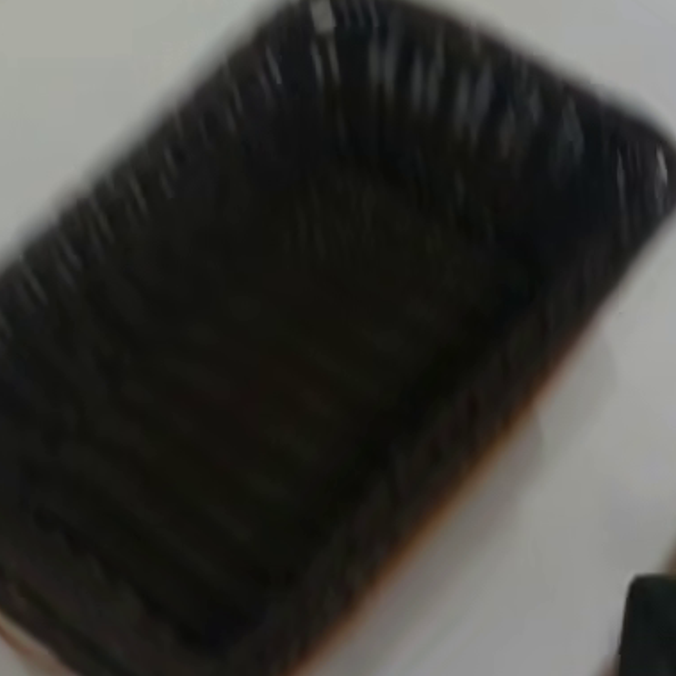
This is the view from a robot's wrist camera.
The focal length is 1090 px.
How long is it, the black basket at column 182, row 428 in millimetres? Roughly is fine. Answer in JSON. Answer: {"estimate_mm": 303}
